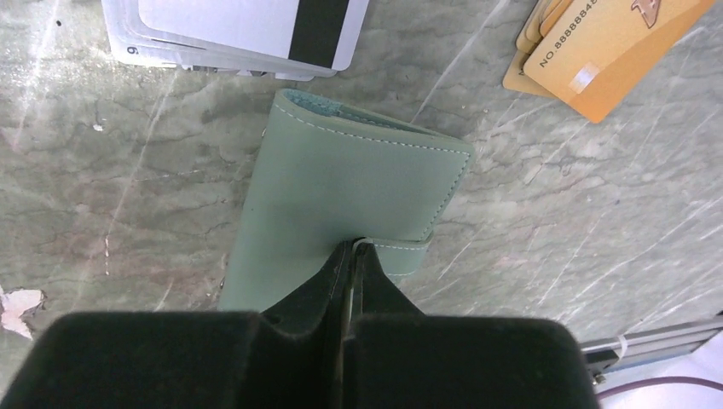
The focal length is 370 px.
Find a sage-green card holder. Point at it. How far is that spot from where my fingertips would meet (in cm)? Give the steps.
Where the fingertips would meet: at (353, 249), depth ≈ 14.9 cm
Sage-green card holder: at (357, 176), depth ≈ 12.6 cm
Ahead = object depth - fingertip depth = 12.6 - 14.9 = -2.3 cm
Right of the fingertips ≈ 0.2 cm
Down from the fingertips ≈ -2.7 cm
Straight-line distance = √(ahead² + right² + down²) = √((-2.3)² + 0.2² + (-2.7)²) = 3.6 cm
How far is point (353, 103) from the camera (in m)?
0.12
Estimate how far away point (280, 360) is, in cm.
4.2
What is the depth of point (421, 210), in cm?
14.4
